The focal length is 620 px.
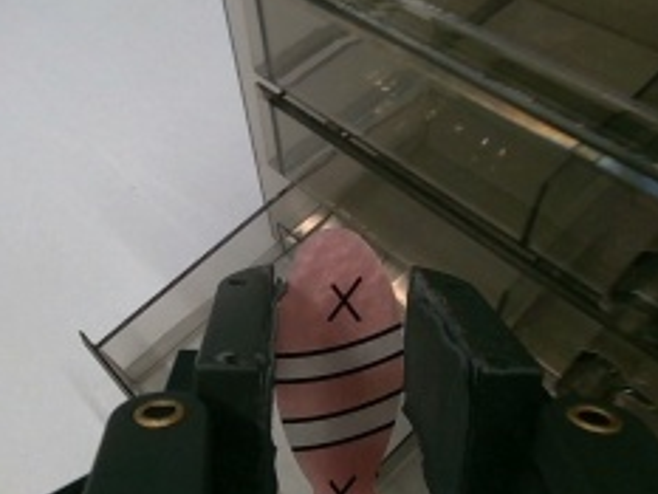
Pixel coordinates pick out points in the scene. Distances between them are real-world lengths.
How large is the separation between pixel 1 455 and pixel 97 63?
17.6 centimetres

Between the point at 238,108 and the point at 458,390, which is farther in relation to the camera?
the point at 238,108

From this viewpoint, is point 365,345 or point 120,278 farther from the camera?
point 120,278

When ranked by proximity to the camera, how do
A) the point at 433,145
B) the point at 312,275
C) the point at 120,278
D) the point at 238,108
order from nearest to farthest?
the point at 312,275, the point at 433,145, the point at 120,278, the point at 238,108

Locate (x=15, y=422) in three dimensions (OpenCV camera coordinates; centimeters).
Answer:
(-9.6, 5.4, 17.9)

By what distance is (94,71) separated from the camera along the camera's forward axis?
10.60 inches

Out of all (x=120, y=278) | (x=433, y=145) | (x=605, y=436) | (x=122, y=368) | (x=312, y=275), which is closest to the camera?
(x=605, y=436)

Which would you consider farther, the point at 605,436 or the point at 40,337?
the point at 40,337

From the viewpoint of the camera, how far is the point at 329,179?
0.524 feet

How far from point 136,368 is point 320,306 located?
0.11 m

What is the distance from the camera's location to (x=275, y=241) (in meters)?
0.20

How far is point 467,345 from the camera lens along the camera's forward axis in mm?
76

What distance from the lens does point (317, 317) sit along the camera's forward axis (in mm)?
96

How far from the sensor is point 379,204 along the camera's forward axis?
150 mm

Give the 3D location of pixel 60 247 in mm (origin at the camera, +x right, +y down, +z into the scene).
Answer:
(-97, 0, 215)

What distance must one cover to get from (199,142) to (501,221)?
0.491ft

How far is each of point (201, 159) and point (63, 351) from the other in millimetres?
88

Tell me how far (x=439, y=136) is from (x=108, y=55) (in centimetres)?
20.8

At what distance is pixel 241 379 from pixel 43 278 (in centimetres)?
16.6

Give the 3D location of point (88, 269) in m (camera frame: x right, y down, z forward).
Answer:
(-0.084, 0.008, 0.209)

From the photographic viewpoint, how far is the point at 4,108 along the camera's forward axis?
26.1cm

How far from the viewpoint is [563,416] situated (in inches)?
2.74

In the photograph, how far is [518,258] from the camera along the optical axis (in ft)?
0.41
